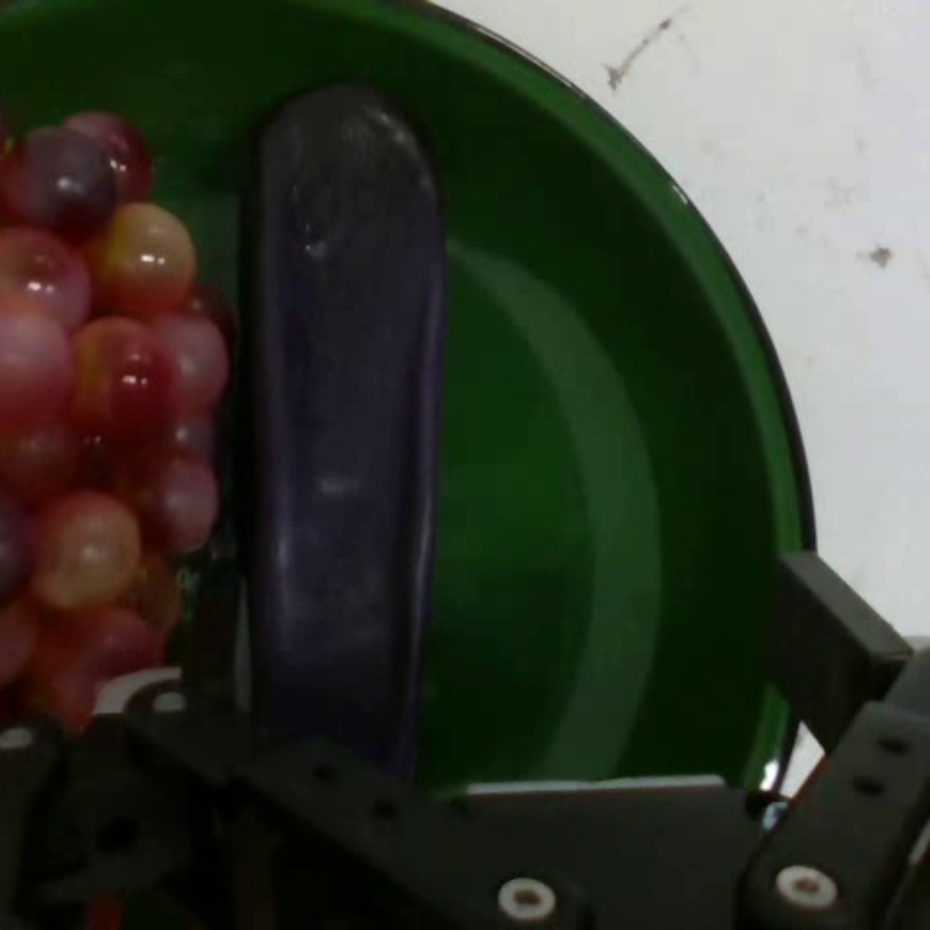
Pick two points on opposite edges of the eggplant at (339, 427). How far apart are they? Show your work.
True span ≈ 3.4 cm
Edges: (250, 425), (437, 431)
Apparent span = sqrt((437 - 250)^2 + (431 - 425)^2) = 187 px
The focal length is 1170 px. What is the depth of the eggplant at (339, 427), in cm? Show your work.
Depth = focal length * true span / apparent span = 1170 * 3.4 / 187 = 21.3 cm
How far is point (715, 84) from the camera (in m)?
0.26
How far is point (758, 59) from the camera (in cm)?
25.7
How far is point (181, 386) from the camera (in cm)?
19.5
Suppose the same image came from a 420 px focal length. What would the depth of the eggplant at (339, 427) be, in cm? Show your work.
Depth = focal length * true span / apparent span = 420 * 3.4 / 187 = 7.6 cm
